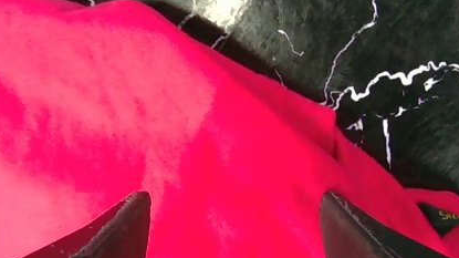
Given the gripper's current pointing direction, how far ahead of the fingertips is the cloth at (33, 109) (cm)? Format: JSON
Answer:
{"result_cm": 6}
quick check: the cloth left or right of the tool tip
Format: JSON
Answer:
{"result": "left"}
